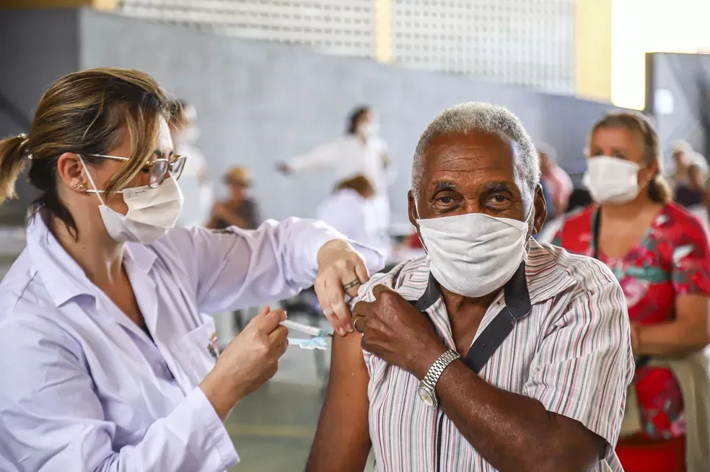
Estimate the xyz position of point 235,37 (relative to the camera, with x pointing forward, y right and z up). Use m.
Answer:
(9.34, -1.45, 2.41)

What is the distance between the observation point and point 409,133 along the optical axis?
11.6 meters

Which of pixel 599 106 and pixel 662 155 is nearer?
pixel 662 155

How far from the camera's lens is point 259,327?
62.2 inches

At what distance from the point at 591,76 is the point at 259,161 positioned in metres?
8.40

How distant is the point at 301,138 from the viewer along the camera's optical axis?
10250mm

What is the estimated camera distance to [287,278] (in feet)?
6.95

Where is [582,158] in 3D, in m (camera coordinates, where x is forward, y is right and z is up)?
(13.90, 4.13, 1.41)

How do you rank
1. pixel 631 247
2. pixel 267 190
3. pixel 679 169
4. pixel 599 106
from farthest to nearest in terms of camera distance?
pixel 599 106 → pixel 267 190 → pixel 679 169 → pixel 631 247

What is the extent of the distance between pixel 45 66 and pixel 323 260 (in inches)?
262

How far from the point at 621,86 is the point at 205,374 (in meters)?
9.77

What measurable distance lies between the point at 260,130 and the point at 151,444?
27.7ft

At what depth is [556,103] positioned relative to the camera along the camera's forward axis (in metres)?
13.7

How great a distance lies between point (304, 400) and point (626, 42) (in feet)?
18.5

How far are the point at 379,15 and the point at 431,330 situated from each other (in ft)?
39.0

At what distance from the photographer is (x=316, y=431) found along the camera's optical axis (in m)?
1.55

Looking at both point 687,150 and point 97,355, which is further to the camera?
point 687,150

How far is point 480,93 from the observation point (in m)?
12.6

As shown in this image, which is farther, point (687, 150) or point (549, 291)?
point (687, 150)

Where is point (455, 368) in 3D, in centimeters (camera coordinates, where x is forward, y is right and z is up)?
(129, 17, -22)

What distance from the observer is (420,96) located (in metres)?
11.7

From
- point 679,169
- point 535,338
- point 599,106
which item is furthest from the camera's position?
point 599,106

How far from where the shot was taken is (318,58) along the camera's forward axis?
1047 centimetres
